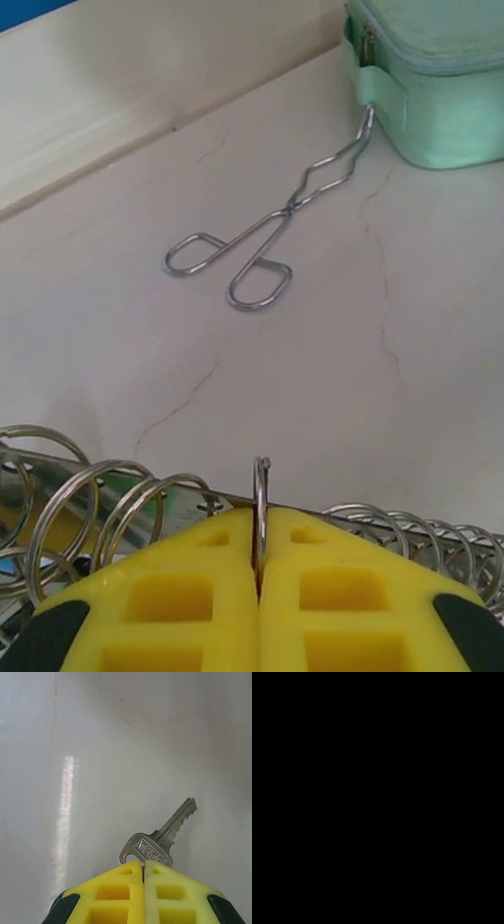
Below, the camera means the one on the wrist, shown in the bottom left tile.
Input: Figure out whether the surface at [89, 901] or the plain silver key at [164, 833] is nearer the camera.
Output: The surface at [89, 901]
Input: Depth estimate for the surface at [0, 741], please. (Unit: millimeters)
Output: About 156mm
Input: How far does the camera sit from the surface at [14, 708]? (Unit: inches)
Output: About 6.3in
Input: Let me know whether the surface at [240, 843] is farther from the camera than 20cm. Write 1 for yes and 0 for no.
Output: 0
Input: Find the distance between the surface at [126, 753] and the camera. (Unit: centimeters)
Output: About 14.4cm
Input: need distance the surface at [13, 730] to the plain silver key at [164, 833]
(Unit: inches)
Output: About 5.2in
